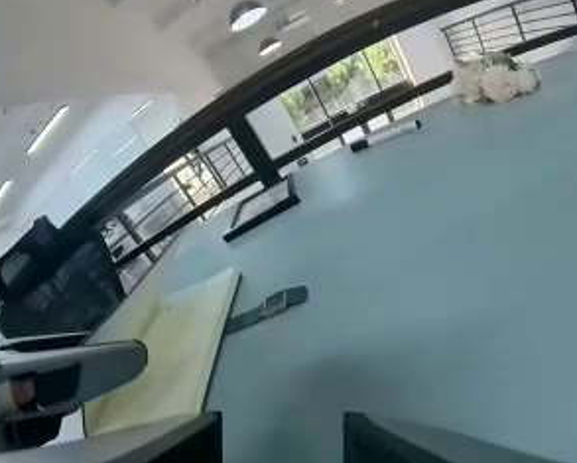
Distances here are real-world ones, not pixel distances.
[INFO] dist the spot at x=268, y=351 to the spot at x=300, y=117: 607.2 cm
[INFO] dist the spot at x=512, y=237 to the spot at x=371, y=32: 70.6 cm
[INFO] dist the spot at x=255, y=176 to the spot at x=99, y=456: 84.9 cm
